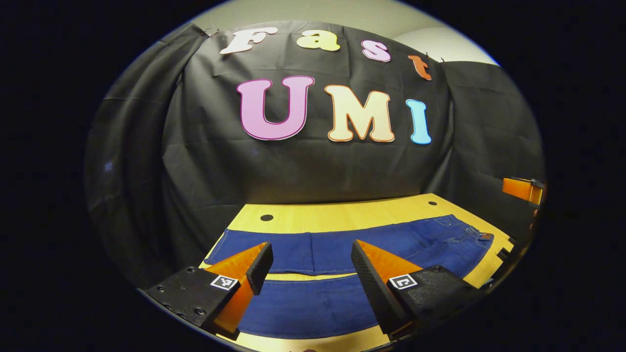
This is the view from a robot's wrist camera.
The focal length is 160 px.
| the surface at (389,280) z-depth (inches) | 2.6 |
| depth at the surface at (257,174) (inches) | 25.3 |
| the surface at (364,101) distance from lens (inches) | 23.8 |
| the surface at (346,84) z-depth (inches) | 22.6 |
